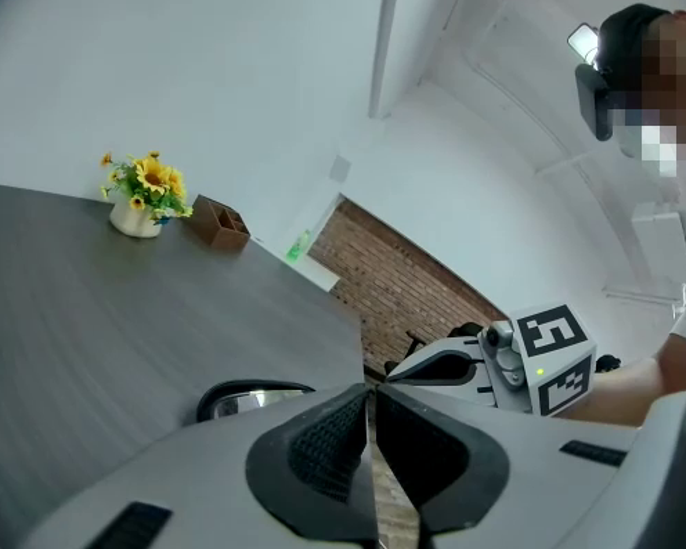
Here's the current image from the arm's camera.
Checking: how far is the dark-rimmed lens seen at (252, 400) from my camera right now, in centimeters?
19.1 centimeters
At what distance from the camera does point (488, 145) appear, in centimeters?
176.2 centimeters
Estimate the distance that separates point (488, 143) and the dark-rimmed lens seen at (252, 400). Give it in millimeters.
2778 millimeters
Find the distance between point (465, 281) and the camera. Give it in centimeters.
191.9 centimeters
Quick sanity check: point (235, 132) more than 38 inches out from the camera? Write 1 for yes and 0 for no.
0
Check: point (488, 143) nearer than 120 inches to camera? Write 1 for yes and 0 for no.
1
